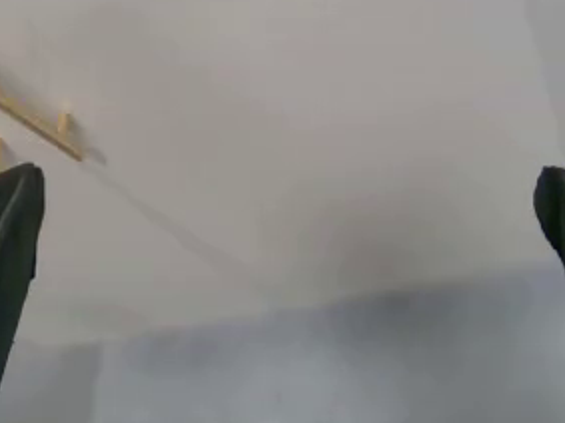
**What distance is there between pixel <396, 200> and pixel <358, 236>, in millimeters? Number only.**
84

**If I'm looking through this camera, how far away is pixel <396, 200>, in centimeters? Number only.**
62.9

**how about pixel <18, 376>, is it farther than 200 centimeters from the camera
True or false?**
false

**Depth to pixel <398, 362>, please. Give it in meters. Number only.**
0.913

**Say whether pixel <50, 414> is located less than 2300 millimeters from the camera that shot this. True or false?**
true

